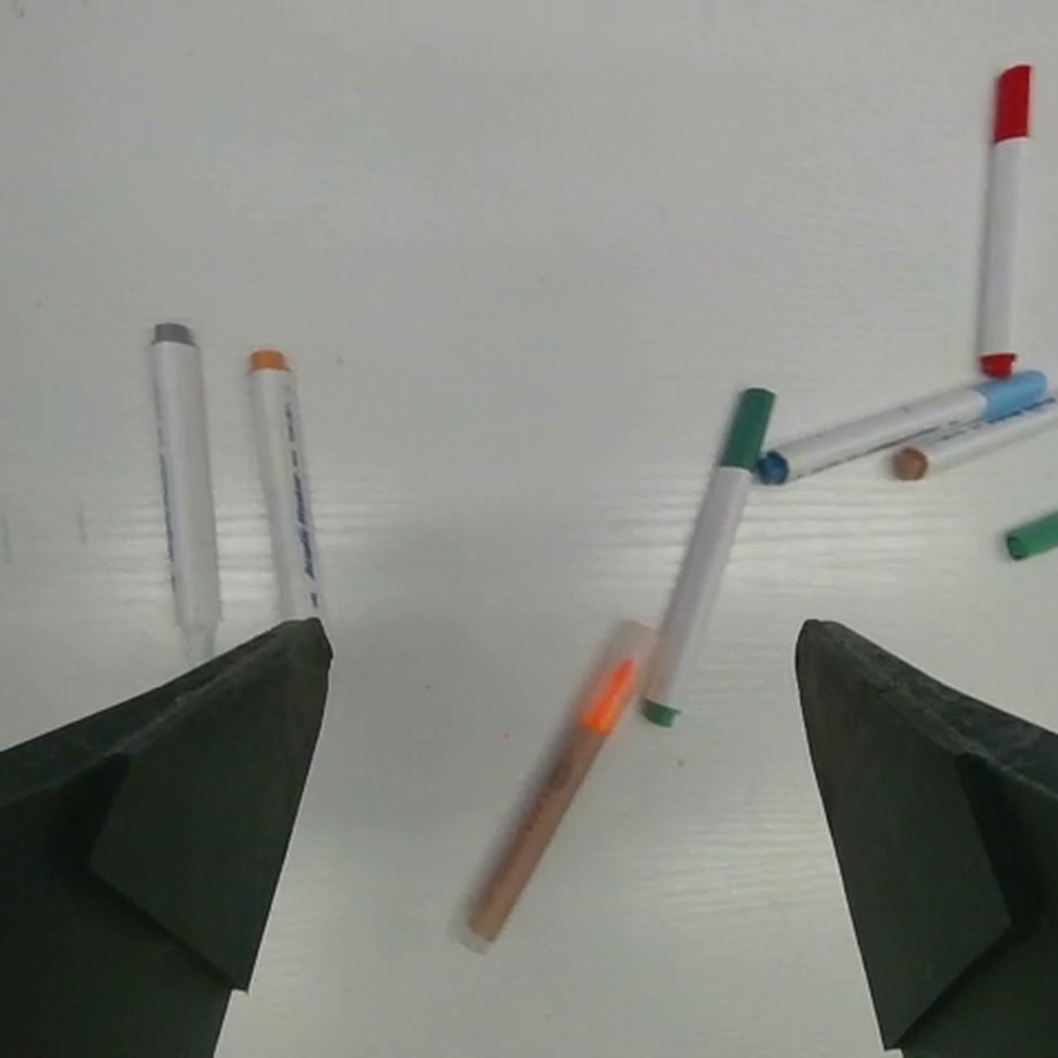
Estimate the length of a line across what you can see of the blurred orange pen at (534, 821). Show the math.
Physical span ≈ 11.9 cm
Endpoints: (467, 941), (644, 626)
Span in the image = √((644 - 467)² + (941 - 626)²) = 361 px
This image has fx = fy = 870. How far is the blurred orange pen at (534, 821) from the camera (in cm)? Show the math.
Depth = focal length × physical span / span in the image = 870 × 11.9 / 361 = 28.7 cm
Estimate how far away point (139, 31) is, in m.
0.266
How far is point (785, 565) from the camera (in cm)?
31.2
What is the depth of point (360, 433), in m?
0.279
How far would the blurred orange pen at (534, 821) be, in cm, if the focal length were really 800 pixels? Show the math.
Depth = focal length × physical span / span in the image = 800 × 11.9 / 361 = 26.4 cm
